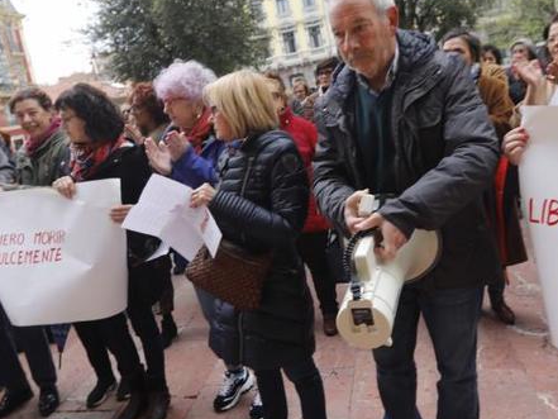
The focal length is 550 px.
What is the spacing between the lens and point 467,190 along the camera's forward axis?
1.81m

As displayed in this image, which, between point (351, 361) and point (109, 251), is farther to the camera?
point (351, 361)

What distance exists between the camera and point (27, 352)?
11.5ft

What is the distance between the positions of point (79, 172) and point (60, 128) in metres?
0.54

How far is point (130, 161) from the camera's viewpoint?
3000 mm

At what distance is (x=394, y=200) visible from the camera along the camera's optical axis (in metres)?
1.77

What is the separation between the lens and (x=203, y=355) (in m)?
4.00

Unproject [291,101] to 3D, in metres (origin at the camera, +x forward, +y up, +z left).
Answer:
(6.03, 1.18, -0.14)

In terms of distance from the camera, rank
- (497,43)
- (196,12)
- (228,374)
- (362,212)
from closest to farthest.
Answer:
(362,212) → (228,374) → (196,12) → (497,43)

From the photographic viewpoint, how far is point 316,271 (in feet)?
13.4

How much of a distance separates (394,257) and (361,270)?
0.55 feet

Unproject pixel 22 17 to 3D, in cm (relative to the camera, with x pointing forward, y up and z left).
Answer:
(1800, 641, 856)

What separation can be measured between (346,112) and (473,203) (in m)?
0.58

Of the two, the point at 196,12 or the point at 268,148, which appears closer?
the point at 268,148

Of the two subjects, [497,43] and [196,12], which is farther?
[497,43]

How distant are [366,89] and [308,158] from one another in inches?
68.3

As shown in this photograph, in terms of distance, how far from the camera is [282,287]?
2.34 meters

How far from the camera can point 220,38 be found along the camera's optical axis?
16.4 m

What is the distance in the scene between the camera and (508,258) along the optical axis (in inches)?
133

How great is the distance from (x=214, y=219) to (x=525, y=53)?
208 cm

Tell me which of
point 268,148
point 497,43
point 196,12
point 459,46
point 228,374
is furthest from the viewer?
point 497,43

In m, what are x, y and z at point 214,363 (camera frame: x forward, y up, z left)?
(3.82, -1.06, 0.45)

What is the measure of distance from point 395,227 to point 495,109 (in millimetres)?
2406
